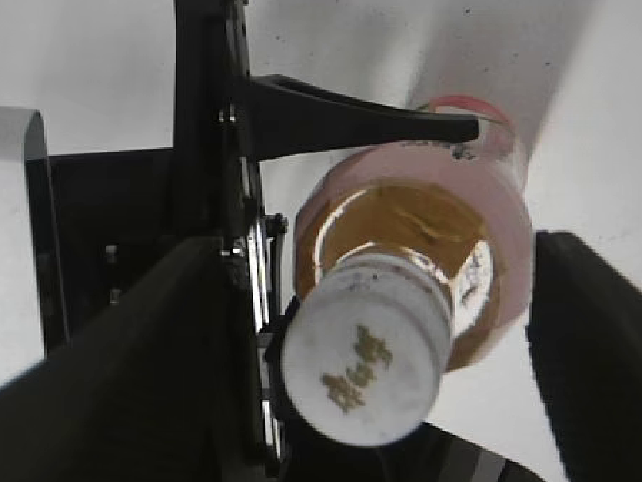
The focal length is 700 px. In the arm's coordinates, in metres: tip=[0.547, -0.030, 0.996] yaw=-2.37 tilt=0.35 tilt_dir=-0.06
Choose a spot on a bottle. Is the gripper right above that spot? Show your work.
Bottle: at (419, 230)
Going straight down, the gripper lands at: (378, 287)
Offset right in the picture ≈ 0.003 m
Offset up in the picture ≈ 0.003 m
Picture right, in the arm's axes = (cos(yaw), sin(yaw)) = (cos(-2.37), sin(-2.37)) = (-0.717, -0.697)
Picture up, in the arm's axes = (-sin(yaw), cos(yaw)) = (0.697, -0.717)
Move = offset right × picture right + offset up × picture up = 0.003 × (-0.717, -0.697) + 0.003 × (0.697, -0.717) = (0.000, -0.004) m
Target = tip + move = (0.547, -0.030) + (0.000, -0.004) = (0.547, -0.034) m
Length of the move = √(0.000² + (-0.004)²) = 0.004 m
Lined up (within 0.02 m)? 0.004 < 0.02, so yes
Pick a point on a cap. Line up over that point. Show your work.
Cap: at (362, 362)
Going straight down, the gripper lands at: (378, 287)
Offset right in the picture ≈ -0.001 m
Offset up in the picture ≈ -0.010 m
Picture right, in the arm's axes = (cos(yaw), sin(yaw)) = (cos(-2.37), sin(-2.37)) = (-0.717, -0.697)
Picture up, in the arm's axes = (-sin(yaw), cos(yaw)) = (0.697, -0.717)
Move = offset right × picture right + offset up × picture up = -0.001 × (-0.717, -0.697) + (-0.010) × (0.697, -0.717) = (-0.006, 0.008) m
Target = tip + move = (0.547, -0.030) + (-0.006, 0.008) = (0.541, -0.022) m
Length of the move = √((-0.006)² + 0.008²) = 0.010 m
Already lined up (within 0.02 m)? 0.010 < 0.02, so yes
